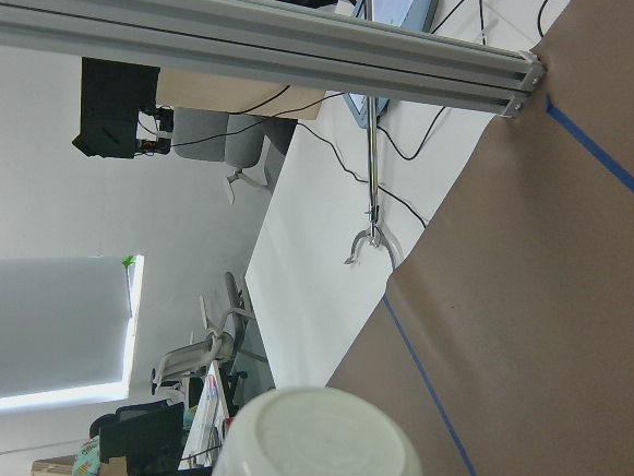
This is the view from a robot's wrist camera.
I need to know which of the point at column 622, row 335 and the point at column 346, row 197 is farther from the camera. point at column 346, row 197
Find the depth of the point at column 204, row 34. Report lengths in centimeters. 39.2
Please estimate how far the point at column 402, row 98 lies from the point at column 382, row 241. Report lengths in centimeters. 53.1
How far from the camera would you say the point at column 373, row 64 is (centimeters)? 46.3
